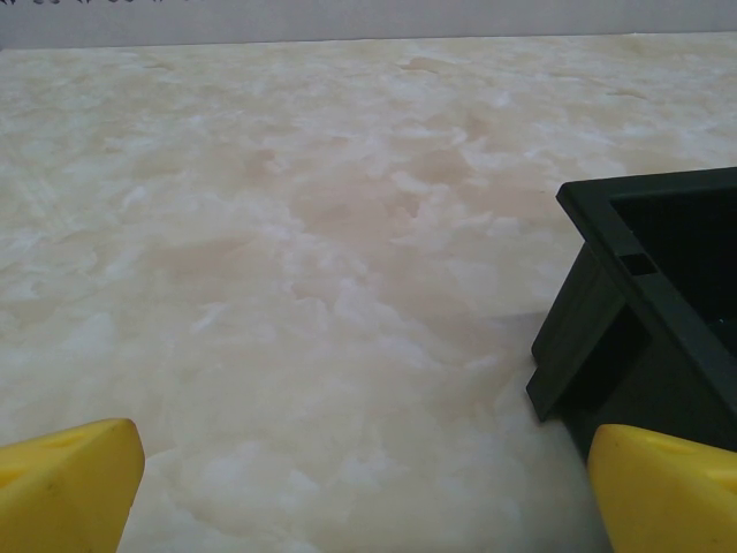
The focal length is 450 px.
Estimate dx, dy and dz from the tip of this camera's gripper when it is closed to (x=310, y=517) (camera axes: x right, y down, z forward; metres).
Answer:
(-0.017, 0.042, 0.051)

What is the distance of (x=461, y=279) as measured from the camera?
0.213 metres

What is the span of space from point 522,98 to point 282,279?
9.29 inches

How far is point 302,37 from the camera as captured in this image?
1.316ft

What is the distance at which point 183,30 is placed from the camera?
39.1 centimetres

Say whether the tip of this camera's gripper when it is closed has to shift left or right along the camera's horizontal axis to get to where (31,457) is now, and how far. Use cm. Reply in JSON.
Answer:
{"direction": "left", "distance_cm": 5.5}

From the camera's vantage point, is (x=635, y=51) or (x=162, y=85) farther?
(x=635, y=51)

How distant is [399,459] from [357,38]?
37.4 centimetres

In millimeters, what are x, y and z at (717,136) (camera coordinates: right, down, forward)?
(237, -95, 297)

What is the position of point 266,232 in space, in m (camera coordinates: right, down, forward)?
(-0.049, -0.025, 0.236)

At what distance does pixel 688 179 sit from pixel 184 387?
0.187 meters

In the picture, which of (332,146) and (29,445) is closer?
(29,445)

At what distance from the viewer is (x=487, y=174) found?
268 mm

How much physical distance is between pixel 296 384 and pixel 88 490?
102 millimetres

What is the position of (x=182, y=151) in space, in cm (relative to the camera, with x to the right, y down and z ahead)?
(-11.4, -8.2, 28.7)

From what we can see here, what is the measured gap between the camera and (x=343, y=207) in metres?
0.249

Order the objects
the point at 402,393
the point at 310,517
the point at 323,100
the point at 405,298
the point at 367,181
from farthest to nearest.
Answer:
the point at 323,100, the point at 367,181, the point at 405,298, the point at 402,393, the point at 310,517

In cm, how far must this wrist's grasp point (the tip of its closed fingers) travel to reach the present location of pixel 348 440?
7.2

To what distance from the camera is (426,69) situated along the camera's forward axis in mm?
363

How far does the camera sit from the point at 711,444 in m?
0.095

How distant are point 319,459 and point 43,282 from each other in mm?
160

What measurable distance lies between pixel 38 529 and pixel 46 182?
26.1 cm

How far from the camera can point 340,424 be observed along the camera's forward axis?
0.166 meters

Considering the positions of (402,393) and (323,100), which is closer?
(402,393)

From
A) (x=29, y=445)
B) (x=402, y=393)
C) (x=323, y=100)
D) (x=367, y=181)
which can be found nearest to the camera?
(x=29, y=445)

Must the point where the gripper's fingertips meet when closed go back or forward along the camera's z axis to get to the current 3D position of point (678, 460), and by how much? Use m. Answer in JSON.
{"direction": "back", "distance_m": 0.020}

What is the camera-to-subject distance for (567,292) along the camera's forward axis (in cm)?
14.8
